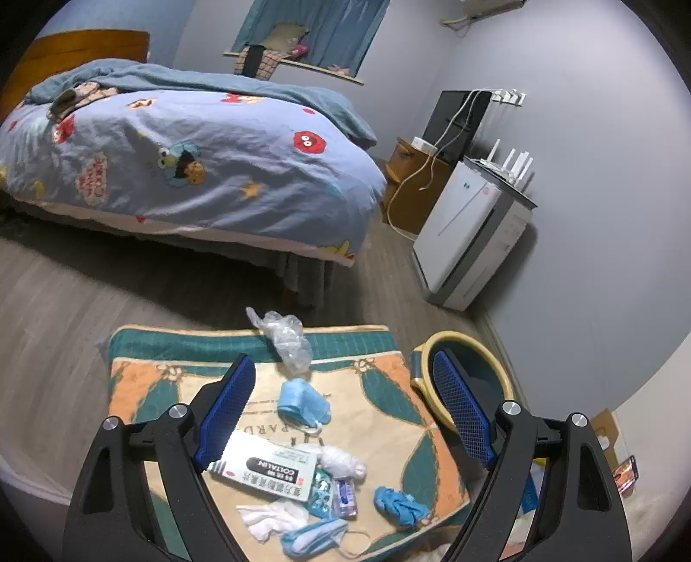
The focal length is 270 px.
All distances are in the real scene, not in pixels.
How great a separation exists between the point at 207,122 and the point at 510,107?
155.5 centimetres

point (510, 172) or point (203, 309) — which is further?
point (510, 172)

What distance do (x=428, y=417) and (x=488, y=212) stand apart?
2.490 ft

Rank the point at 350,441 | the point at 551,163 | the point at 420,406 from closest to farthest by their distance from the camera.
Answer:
1. the point at 350,441
2. the point at 420,406
3. the point at 551,163

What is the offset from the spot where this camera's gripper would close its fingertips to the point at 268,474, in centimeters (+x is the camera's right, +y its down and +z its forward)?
(-9.3, 19.3, 12.2)

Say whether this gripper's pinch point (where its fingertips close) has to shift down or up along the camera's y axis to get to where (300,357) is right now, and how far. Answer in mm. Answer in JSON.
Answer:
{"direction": "down", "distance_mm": 74}

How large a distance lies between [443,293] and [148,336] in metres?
1.06

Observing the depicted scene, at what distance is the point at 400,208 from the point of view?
151.7 cm

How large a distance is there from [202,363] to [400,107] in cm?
314.7

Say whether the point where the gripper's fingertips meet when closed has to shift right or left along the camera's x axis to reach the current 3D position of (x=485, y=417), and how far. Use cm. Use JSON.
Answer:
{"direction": "right", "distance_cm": 4.7}

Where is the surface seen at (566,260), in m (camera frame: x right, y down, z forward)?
(0.799, -0.092, 0.715)

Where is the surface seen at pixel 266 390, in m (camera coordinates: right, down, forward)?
(-0.119, 0.158, 0.366)

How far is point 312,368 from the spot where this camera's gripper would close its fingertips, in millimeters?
318

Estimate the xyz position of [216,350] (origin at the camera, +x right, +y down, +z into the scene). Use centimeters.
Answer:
(-20.1, 10.0, 37.0)

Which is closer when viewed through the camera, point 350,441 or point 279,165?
point 350,441

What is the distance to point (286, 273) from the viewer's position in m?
0.66

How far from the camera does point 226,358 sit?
14.68 inches

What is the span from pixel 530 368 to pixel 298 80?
10.440ft

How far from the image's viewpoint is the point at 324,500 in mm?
260

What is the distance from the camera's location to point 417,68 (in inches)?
85.49

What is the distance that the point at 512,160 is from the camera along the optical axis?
41.49 inches

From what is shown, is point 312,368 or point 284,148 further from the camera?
point 284,148

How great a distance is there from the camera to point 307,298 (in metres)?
0.80

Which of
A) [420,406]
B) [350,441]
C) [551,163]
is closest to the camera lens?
[350,441]

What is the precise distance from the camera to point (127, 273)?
645 mm

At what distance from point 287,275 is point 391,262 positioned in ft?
2.33

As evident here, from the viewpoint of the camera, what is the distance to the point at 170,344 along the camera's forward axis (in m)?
0.34
